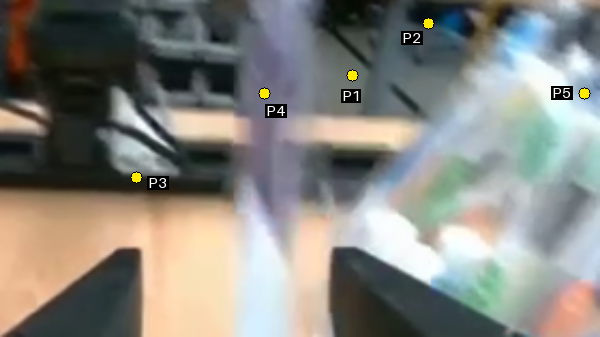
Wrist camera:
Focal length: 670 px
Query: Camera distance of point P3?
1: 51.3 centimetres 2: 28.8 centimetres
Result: 1
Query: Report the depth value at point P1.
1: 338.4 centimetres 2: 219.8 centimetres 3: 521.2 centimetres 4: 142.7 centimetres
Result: 1
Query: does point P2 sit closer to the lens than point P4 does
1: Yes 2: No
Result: 2
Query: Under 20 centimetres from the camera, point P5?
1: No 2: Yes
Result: 1
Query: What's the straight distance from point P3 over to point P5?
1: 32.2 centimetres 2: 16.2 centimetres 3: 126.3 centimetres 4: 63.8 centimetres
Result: 1
